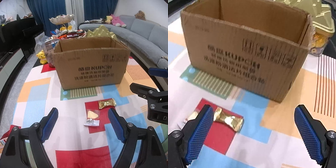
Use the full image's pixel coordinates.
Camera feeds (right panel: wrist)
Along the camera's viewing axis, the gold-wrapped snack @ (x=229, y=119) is 0.255 m out.
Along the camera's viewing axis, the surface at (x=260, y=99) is 0.295 m out.
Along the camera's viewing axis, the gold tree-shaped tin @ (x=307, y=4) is 0.302 m out.
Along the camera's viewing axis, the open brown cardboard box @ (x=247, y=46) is 0.202 m out.
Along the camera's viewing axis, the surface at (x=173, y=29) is 0.418 m out.
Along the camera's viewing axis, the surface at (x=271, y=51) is 0.191 m out.
